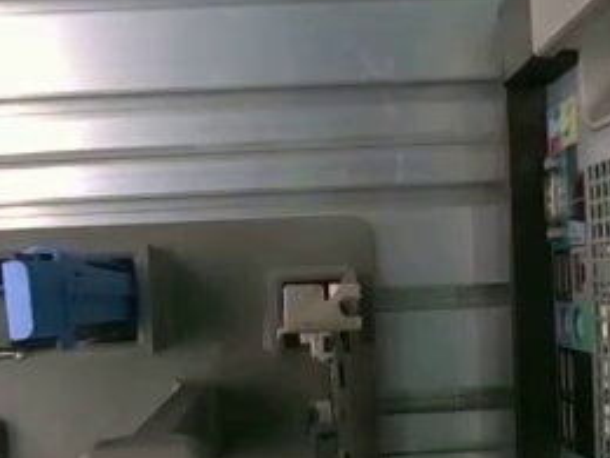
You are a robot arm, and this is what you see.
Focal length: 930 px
1. distance from camera to pixel (411,31) (centimeters)? Leave out the unit.
36.0
2. I want to know how far pixel (292,264) is from the camera. I need it in centimeters. Leave out the unit.
35.0
3. delta depth pixel (432,409) vs pixel (571,17) (centimeters)? Leave out the unit.
8.6
